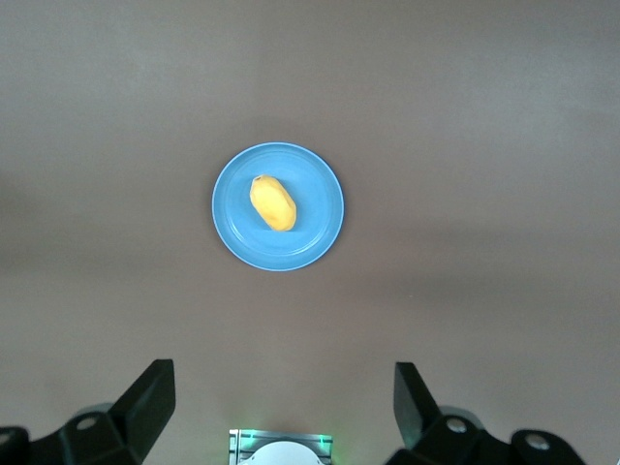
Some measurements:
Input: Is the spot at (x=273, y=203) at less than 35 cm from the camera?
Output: No
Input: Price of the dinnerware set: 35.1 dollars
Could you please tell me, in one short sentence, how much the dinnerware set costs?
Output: The dinnerware set costs 35.1 dollars.
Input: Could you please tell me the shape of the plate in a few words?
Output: Round
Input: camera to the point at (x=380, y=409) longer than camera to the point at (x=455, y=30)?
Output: Yes
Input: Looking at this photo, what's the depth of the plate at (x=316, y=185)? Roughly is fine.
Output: 57 cm
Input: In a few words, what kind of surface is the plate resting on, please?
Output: A plain, smooth greyish surface
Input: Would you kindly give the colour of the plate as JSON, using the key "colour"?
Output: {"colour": "blue"}
